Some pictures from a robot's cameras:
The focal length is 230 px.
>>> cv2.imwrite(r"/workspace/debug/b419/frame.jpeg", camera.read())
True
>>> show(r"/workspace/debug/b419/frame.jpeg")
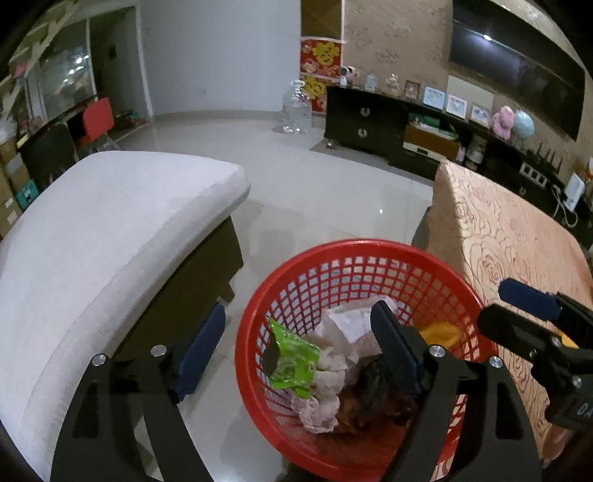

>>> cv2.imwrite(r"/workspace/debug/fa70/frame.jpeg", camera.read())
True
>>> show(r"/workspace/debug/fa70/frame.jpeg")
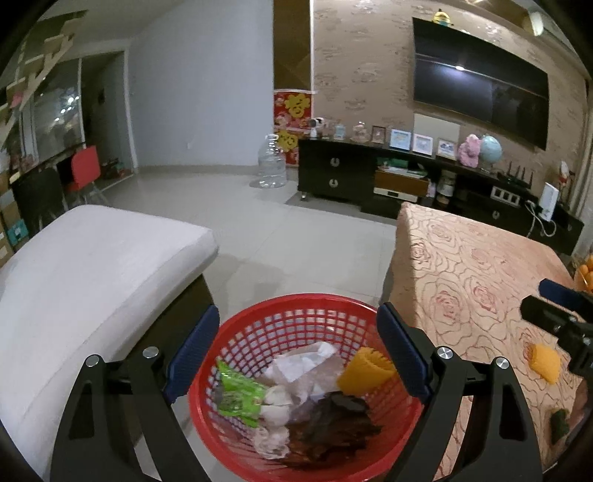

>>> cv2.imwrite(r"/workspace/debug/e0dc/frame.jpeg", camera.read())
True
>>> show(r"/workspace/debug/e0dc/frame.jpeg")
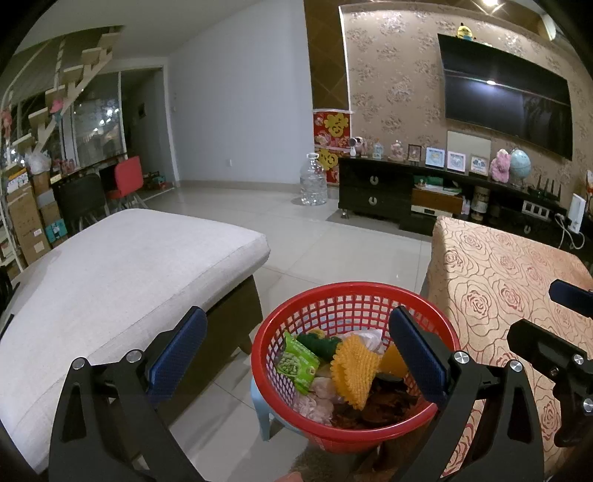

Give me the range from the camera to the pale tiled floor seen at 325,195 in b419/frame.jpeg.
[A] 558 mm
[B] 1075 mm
B

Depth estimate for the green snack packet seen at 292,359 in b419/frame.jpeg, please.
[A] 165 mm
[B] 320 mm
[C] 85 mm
A

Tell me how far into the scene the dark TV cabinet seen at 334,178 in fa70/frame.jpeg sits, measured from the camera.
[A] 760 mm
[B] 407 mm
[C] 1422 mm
C

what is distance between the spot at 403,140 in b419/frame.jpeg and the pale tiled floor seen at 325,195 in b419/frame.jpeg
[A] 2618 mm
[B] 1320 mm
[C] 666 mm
C

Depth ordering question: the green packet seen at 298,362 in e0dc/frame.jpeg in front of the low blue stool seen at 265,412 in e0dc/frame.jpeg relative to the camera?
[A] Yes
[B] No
A

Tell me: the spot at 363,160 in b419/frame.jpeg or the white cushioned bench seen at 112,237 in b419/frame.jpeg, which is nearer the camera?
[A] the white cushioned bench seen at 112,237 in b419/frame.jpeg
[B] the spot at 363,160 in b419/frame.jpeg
A

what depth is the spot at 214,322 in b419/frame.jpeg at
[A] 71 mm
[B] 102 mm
B

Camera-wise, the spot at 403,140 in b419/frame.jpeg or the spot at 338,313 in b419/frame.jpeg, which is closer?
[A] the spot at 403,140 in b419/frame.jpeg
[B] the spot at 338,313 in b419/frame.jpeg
B

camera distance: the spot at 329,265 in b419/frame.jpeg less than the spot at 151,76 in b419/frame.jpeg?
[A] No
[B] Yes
B

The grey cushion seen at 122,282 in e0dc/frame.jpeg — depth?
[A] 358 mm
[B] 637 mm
A

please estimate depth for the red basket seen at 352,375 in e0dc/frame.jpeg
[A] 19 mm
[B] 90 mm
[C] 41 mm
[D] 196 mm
D

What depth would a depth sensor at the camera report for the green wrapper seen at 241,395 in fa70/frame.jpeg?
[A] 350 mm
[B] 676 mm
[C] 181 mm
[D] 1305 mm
C

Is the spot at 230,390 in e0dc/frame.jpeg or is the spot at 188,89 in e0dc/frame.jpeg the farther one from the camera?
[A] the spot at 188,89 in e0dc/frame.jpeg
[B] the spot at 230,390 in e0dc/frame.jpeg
A

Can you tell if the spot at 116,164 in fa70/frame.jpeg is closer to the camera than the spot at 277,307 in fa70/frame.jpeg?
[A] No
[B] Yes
A

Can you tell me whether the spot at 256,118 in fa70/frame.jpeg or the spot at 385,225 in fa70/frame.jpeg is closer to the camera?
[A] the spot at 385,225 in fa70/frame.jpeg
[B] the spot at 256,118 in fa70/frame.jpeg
A

